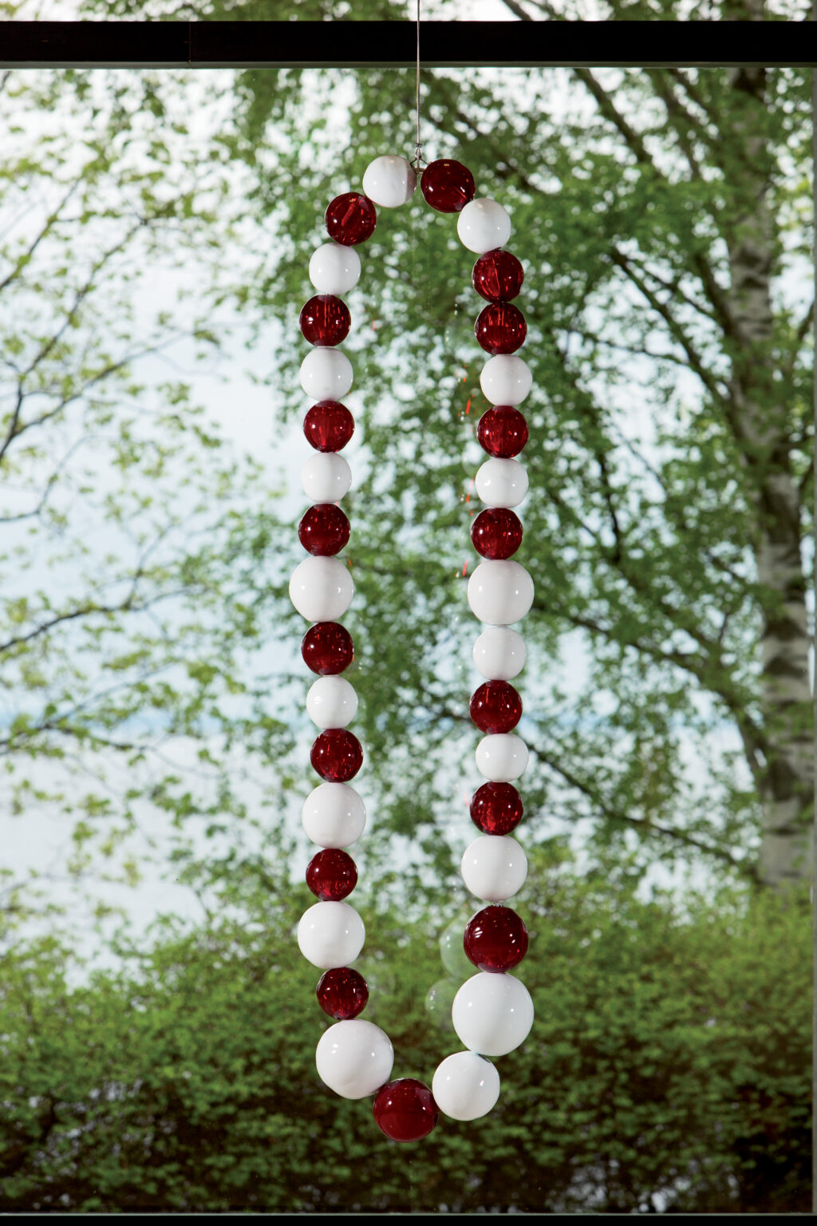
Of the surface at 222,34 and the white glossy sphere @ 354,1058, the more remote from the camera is the surface at 222,34.
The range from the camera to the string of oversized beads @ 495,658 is 2.5 m.
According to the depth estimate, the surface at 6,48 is 3.2 m from the camera.
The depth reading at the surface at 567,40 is 3.2 m.
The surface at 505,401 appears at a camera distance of 2.5 m.
